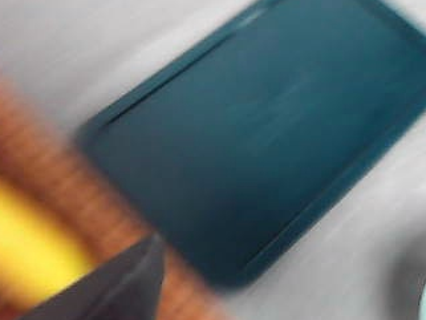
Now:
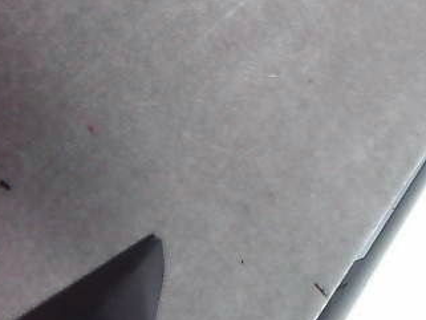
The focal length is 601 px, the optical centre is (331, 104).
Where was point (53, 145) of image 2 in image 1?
out of view
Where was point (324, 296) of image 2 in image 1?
out of view
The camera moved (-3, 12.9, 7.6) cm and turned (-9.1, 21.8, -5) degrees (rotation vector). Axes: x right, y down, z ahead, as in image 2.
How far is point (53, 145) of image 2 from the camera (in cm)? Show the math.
Same point in image 1: out of view, so can't triangulate
Estimated depth ≈ 27.4 cm
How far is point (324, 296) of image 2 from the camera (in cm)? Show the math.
Same point in image 1: out of view, so can't triangulate
Estimated depth ≈ 31.6 cm
